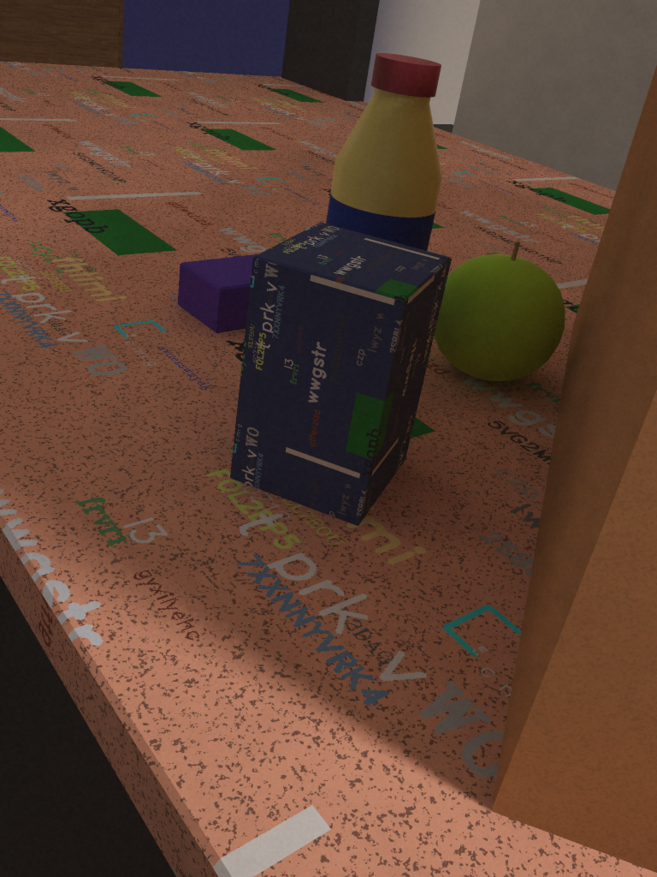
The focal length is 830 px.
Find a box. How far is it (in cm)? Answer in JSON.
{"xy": [334, 366], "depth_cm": 30.3}
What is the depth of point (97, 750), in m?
1.119
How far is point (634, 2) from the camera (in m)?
4.206
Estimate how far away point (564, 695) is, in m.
0.201
